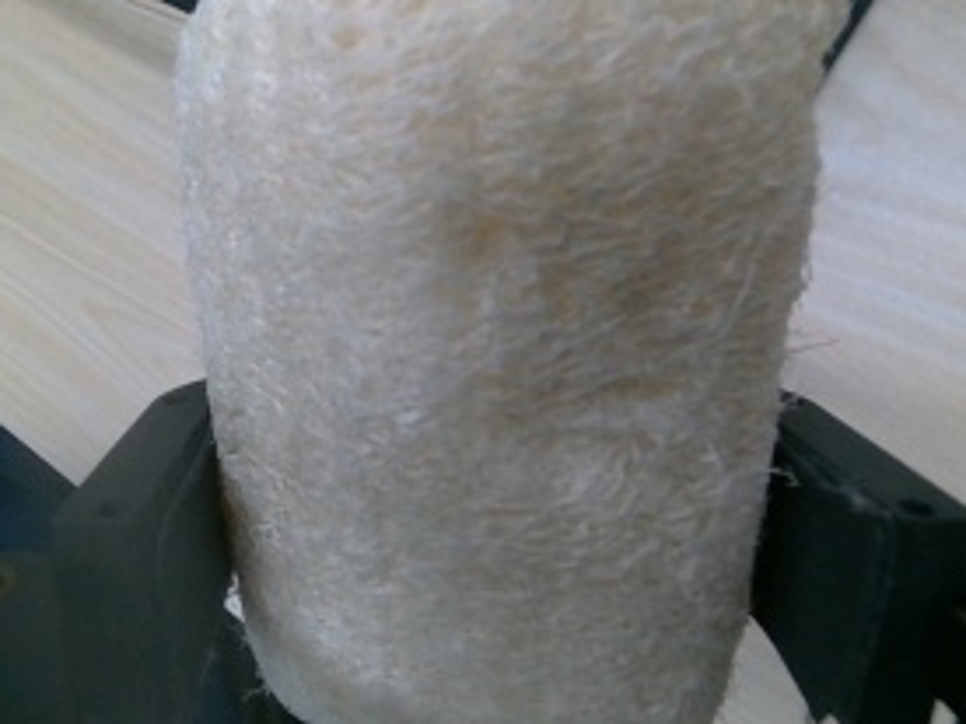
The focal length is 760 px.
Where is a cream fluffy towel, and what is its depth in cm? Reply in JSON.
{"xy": [502, 159], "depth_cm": 5.4}
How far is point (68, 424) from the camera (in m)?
0.32
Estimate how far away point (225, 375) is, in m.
0.07
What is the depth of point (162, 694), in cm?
7.2
